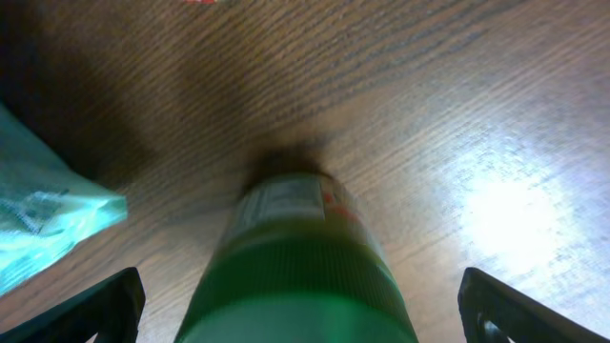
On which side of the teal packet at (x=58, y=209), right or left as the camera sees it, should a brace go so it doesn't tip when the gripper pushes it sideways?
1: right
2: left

2

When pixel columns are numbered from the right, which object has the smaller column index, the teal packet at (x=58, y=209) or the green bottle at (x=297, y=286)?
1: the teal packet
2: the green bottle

2

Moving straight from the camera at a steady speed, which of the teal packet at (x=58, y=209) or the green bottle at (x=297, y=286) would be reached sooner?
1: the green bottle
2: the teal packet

1

